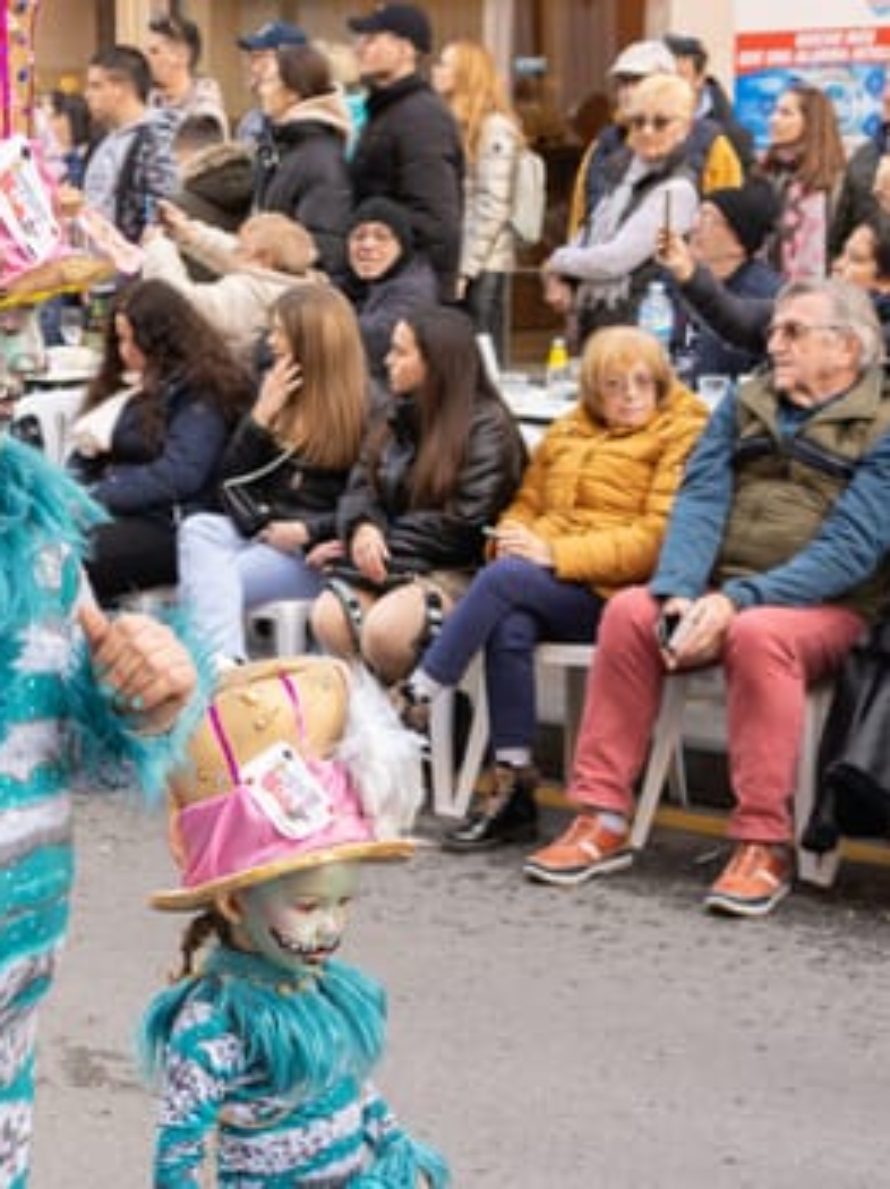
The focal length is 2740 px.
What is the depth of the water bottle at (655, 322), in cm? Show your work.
Endpoints: (654, 280), (668, 355)
True size ≈ 27.5 cm
Apparent size = √((668 − 654)² + (355 − 280)²) = 76 px
Depth = focal length × true size ÷ apparent size = 2740 × 27.5 ÷ 76 = 991.4 cm
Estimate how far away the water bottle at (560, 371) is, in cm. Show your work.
Endpoints: (557, 337), (562, 398)
True size ≈ 22.8 cm
Apparent size = √((562 − 557)² + (398 − 337)²) = 61 px
Depth = focal length × true size ÷ apparent size = 2740 × 22.8 ÷ 61 = 1024.1 cm
